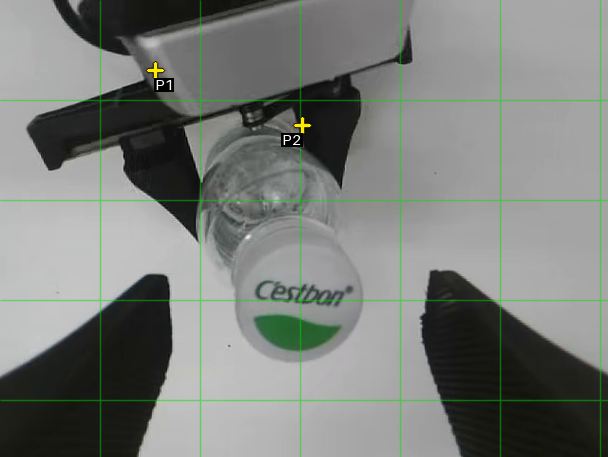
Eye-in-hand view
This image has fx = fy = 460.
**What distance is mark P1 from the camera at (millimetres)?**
about 110 millimetres

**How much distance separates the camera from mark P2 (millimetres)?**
about 217 millimetres

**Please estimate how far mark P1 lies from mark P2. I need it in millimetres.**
about 112 millimetres

